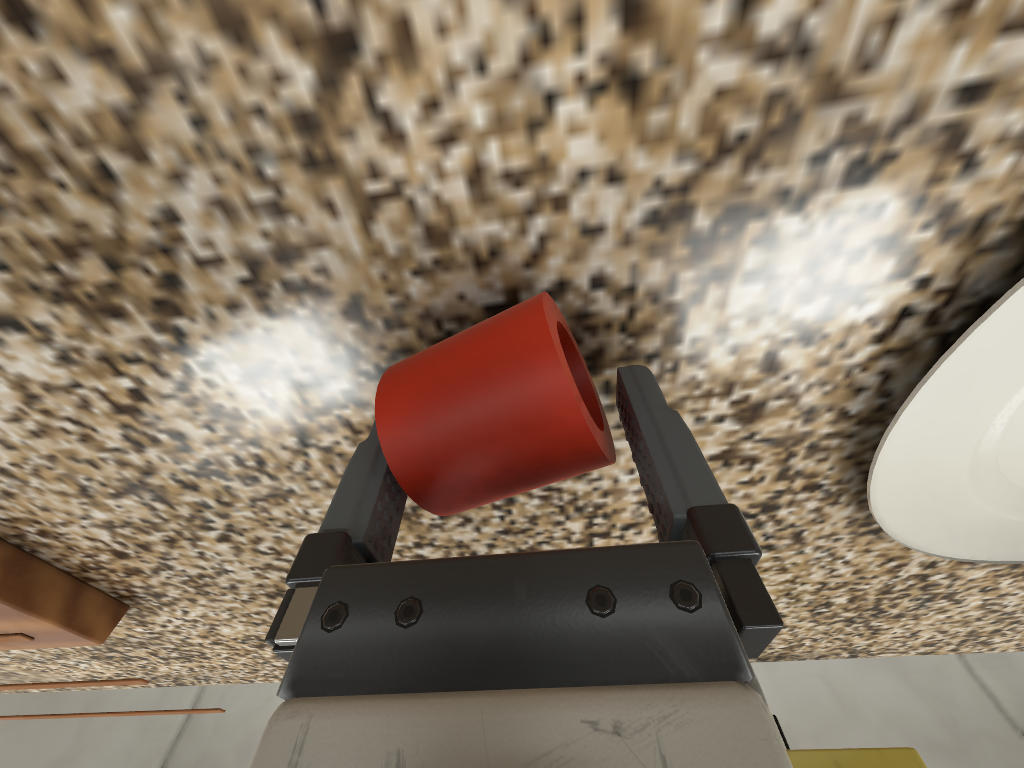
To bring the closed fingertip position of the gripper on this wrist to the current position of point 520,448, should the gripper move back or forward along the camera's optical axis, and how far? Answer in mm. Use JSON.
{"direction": "back", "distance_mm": 42}

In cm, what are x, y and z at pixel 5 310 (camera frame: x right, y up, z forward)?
(-16.7, 2.4, 12.3)

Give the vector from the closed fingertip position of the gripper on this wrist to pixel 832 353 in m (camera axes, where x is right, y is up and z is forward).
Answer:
(0.113, 0.015, 0.003)

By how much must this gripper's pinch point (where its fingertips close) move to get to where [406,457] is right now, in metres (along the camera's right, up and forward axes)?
(-0.028, -0.014, -0.035)

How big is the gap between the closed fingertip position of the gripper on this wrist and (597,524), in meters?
0.11

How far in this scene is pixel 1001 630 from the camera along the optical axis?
298 mm

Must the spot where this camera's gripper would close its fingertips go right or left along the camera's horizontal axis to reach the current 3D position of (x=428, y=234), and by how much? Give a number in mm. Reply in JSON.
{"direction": "left", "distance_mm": 25}

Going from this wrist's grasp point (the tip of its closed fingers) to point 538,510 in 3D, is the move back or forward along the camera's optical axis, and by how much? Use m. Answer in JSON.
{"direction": "forward", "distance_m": 0.064}

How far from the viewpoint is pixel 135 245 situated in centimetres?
11.0

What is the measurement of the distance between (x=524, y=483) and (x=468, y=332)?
1.70 inches

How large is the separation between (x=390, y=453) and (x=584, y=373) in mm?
65

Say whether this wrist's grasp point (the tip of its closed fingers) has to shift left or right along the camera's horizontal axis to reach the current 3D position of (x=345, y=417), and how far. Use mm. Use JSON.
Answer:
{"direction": "left", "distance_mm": 70}

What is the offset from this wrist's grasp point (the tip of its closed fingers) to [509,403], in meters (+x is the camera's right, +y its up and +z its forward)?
(-0.002, 0.000, -0.044)

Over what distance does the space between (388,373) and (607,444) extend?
65mm

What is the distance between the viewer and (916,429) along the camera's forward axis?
140mm

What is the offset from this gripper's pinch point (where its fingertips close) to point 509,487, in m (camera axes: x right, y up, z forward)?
(-0.002, -0.023, -0.032)

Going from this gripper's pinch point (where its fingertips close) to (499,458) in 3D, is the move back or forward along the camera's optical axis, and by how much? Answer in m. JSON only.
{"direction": "back", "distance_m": 0.040}

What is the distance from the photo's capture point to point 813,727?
105.84 inches

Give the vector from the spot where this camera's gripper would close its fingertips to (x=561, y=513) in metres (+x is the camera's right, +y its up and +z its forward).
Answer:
(0.025, -0.064, 0.066)

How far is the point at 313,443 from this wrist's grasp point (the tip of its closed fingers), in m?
0.10
